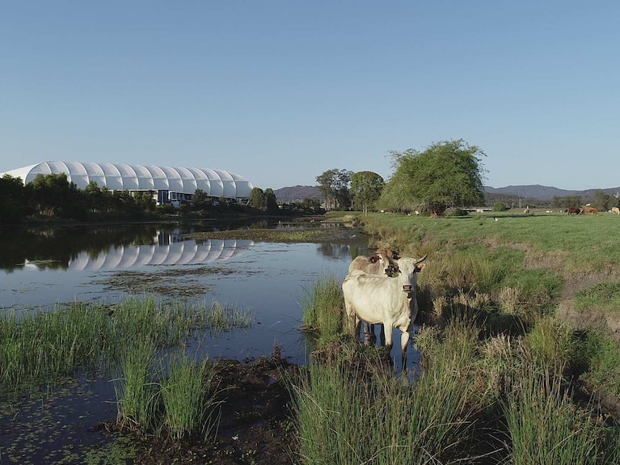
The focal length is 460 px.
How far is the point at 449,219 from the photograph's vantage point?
129 feet

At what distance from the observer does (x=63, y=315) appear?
34.7 feet

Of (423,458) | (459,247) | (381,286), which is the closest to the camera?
(423,458)

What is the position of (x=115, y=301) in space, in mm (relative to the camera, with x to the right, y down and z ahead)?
(-6005, 2120, 13951)

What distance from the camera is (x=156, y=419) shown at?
6.01 m

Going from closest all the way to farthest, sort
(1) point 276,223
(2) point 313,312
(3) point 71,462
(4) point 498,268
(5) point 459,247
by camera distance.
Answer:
(3) point 71,462
(2) point 313,312
(4) point 498,268
(5) point 459,247
(1) point 276,223

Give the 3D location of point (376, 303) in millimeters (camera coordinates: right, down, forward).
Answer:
(1264, 1360, 8713)

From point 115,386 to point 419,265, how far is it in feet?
16.8

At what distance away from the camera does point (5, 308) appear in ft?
42.0

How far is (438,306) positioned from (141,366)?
700cm

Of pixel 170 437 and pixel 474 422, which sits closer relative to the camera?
pixel 474 422

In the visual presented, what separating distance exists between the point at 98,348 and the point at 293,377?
4194mm

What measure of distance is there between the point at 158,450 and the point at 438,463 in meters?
3.30

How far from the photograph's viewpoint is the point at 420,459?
3.81 meters

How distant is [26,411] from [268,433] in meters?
3.59

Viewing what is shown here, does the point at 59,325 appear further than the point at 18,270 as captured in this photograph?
No

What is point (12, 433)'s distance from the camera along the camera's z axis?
582 centimetres

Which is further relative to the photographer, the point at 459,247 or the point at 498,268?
the point at 459,247

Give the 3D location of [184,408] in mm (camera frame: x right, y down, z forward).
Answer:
(-1556, 2189, 5631)

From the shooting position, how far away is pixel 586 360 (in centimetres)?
772

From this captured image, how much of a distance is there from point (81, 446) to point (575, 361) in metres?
7.66

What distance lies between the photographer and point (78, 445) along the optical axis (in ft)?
18.3

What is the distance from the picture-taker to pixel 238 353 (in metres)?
9.35
